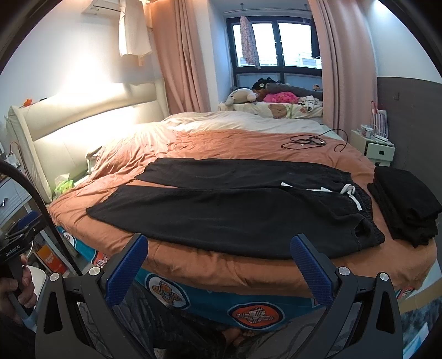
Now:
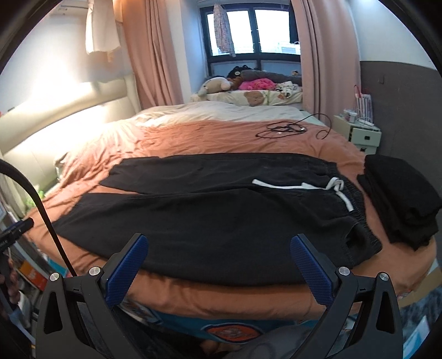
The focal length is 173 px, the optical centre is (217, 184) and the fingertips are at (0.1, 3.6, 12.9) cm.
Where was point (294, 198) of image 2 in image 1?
[316, 197]
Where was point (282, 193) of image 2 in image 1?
[306, 193]
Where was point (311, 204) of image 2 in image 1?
[329, 203]
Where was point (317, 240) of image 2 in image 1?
[332, 229]
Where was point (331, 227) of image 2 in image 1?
[344, 220]
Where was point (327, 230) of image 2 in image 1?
[340, 223]
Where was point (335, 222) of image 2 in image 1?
[347, 217]
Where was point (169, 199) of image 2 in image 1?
[210, 193]
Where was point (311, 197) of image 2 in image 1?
[328, 198]
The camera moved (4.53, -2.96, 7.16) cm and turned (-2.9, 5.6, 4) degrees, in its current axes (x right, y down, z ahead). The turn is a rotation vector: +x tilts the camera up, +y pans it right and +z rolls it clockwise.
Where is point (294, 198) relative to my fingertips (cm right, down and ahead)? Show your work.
In image 1: (316, 197)
Lens distortion: large, but it has little effect on this depth
With the camera's turn undone = (316, 197) rotated by (2.9, -5.6, -4) degrees = (295, 182)
Disparity in y = 182 - 198 = -16 px
Pixels from centre = 182 - 184 = -2 px
Depth = (focal length * move down - pixels from centre * move ahead) / disparity = (173 * (-2.96) - (-2) * 7.16) / (-16) = (-512.08 - (-14.32)) / (-16) = -497.76 / (-16) = 31.1 cm
Right of the camera ~ 15.1 cm
Down from the camera ~ 2.7 cm
Offset = (right, down, depth) - fingertips = (15.1, 2.7, 31.1) - (0.1, 3.6, 12.9) = (15.0, -0.9, 18.2) cm
Between the fingers? no
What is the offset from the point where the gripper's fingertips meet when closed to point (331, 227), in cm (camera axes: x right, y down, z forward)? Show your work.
In image 1: (344, 220)
Lens distortion: large, but it has little effect on this depth
With the camera's turn undone = (344, 220) rotated by (2.9, -5.6, -4) degrees = (321, 201)
Disparity in y = 201 - 227 = -26 px
Pixels from centre = 201 - 184 = 17 px
Depth = (focal length * move down - pixels from centre * move ahead) / disparity = (173 * (-2.96) - 17 * 7.16) / (-26) = (-512.08 - 121.72) / (-26) = -633.8 / (-26) = 24.4 cm
Right of the camera ~ 19.9 cm
Down from the camera ~ 7.4 cm
Offset = (right, down, depth) - fingertips = (19.9, 7.4, 24.4) - (0.1, 3.6, 12.9) = (19.8, 3.8, 11.5) cm
Between the fingers? no
